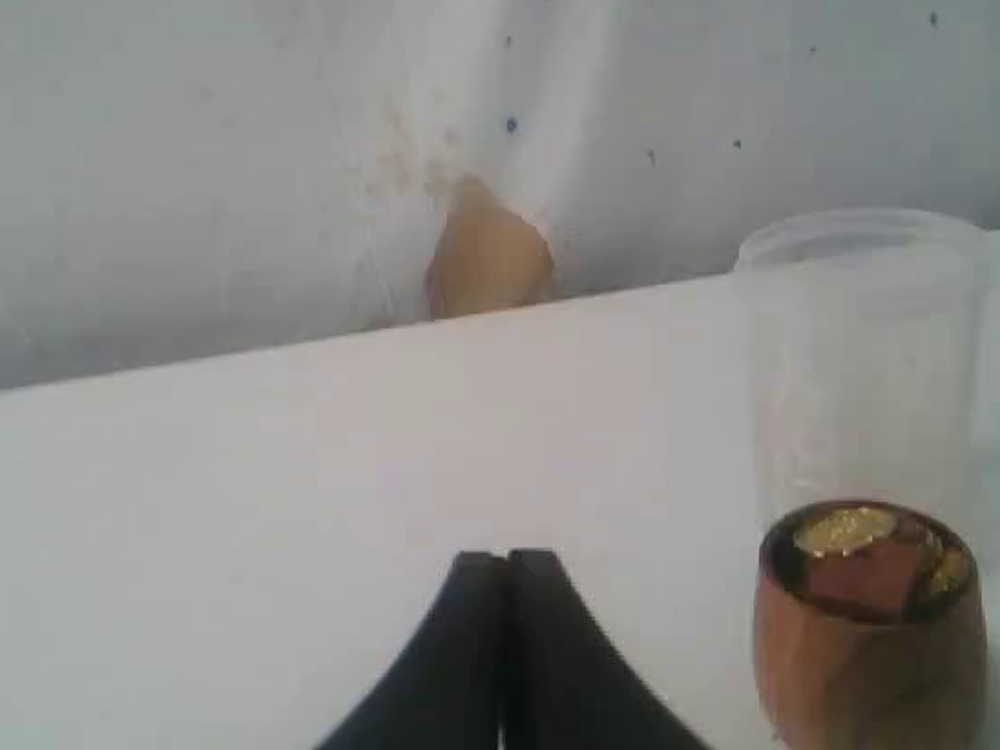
How far off are the gripper fingertips from the wooden cup at x=871, y=650 (inches)? Spell it out.
Answer: eight inches
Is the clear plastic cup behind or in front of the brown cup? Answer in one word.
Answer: Behind
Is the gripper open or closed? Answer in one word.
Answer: Closed
Tell me the along-axis distance from the gripper's tips to the tub at x=864, y=358. Answer in inches. Spell it out.
Answer: nine inches
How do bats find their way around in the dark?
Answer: Many bats make high-pitched sounds and listen for the echoes.
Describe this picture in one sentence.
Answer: A dark gripper points over a white surface with a clear plastic cup and a brown wooden-looking cup on the right, and a stained, speckled pale backdrop behind.
